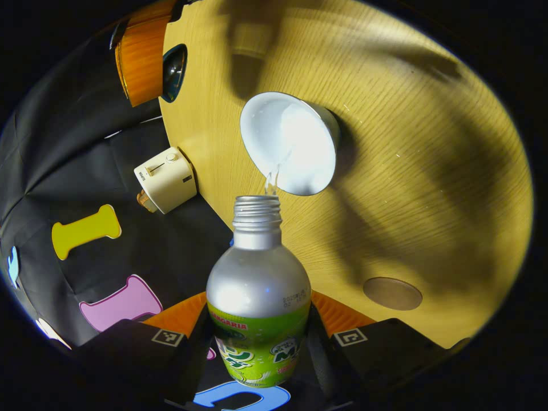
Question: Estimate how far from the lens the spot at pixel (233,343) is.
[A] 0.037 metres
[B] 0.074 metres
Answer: [B] 0.074 metres

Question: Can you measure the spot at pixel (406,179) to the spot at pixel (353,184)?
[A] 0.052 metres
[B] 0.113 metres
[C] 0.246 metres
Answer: [A] 0.052 metres

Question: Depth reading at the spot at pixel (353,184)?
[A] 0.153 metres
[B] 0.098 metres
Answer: [A] 0.153 metres

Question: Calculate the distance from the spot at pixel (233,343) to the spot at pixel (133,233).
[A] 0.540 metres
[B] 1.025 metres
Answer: [A] 0.540 metres

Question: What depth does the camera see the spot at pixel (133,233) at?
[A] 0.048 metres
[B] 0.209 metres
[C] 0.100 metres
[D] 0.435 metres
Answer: [D] 0.435 metres

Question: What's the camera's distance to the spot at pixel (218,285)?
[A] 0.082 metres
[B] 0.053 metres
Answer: [A] 0.082 metres

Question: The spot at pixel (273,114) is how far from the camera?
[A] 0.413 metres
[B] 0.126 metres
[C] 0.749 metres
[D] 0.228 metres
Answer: [B] 0.126 metres

